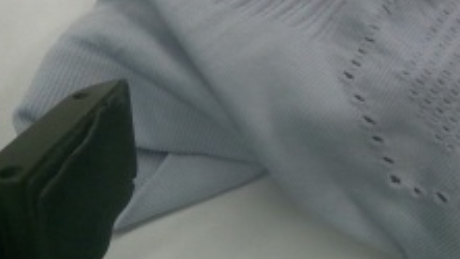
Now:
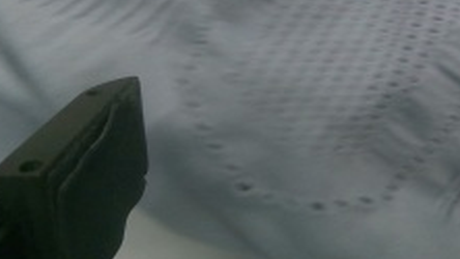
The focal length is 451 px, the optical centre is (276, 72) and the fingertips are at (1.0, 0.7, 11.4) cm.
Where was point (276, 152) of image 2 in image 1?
[434, 149]
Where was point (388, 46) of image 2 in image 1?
out of view
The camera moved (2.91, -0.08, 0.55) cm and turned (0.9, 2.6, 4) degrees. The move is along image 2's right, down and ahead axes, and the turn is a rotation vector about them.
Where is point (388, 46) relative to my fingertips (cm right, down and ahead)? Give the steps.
In image 1: out of view, so can't triangulate
Depth ≈ 10.3 cm
Right of the camera = (x - centre x) × depth / focal length = (388 - 276) × 10.3 / 451 = 2.6 cm
Down from the camera = (y - centre y) × depth / focal length = (46 - 72) × 10.3 / 451 = -0.6 cm
From the fingertips = (right, down, depth) - fingertips = (2.6, -0.6, 10.3) - (1.0, 0.7, 11.4) = (1.6, -1.3, -1.1) cm
If I closed now, would that point be between the fingertips? maybe
